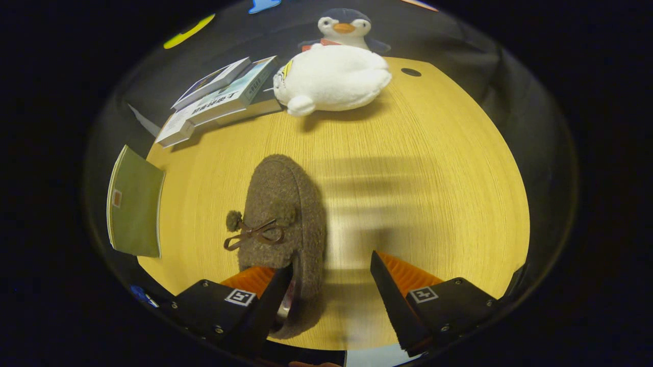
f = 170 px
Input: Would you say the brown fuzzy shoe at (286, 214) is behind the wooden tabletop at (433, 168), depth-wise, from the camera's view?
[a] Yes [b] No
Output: [b] No
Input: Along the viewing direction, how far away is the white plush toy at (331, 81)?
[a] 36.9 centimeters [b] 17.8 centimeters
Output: [b] 17.8 centimeters
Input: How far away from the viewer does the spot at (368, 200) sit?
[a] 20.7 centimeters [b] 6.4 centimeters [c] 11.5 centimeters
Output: [a] 20.7 centimeters
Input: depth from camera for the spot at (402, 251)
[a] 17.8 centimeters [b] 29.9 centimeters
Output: [a] 17.8 centimeters
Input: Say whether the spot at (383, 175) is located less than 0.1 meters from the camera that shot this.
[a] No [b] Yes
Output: [a] No
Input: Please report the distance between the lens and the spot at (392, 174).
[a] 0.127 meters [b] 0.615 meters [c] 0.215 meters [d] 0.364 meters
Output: [c] 0.215 meters
